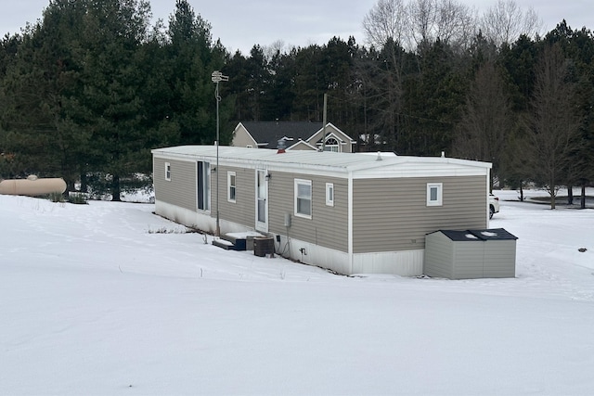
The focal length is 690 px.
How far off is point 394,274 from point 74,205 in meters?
14.5

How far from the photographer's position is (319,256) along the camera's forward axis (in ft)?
55.1

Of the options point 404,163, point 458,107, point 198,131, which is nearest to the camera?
point 404,163

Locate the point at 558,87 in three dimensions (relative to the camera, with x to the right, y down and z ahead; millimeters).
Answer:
(13992, -5915, 36875)

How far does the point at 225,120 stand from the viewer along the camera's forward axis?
36.1m

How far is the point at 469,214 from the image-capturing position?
664 inches

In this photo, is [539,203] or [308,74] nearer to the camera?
[539,203]

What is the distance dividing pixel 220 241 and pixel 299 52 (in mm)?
56804

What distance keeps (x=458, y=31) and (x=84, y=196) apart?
53.6 meters

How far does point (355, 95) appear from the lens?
2672 inches

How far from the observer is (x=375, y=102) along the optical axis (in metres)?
66.5

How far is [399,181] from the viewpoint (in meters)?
16.0

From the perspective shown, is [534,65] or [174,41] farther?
[534,65]

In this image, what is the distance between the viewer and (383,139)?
64688mm

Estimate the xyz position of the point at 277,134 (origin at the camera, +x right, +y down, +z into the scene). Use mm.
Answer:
(-1538, -5101, 55656)

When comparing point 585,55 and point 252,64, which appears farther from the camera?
point 252,64

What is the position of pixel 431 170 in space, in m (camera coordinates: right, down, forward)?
(3.17, -0.66, 16.27)

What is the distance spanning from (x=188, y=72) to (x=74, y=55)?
5.40 meters

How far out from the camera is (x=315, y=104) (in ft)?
228

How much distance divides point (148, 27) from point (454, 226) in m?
25.9

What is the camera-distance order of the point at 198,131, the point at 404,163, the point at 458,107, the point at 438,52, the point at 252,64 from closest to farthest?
the point at 404,163, the point at 198,131, the point at 458,107, the point at 438,52, the point at 252,64

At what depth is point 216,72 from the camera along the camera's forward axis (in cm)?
2156

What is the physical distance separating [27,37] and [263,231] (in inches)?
845
